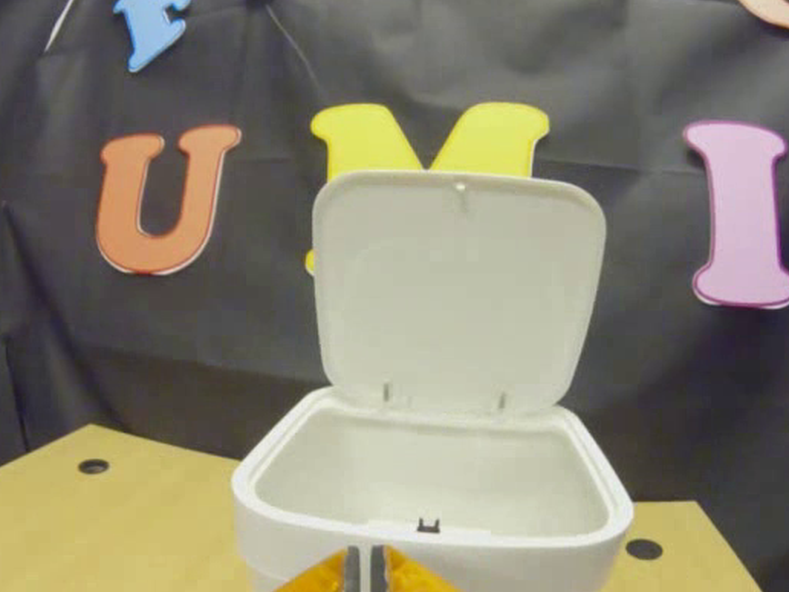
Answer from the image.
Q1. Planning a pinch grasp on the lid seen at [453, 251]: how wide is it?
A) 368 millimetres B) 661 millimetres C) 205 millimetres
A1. C)

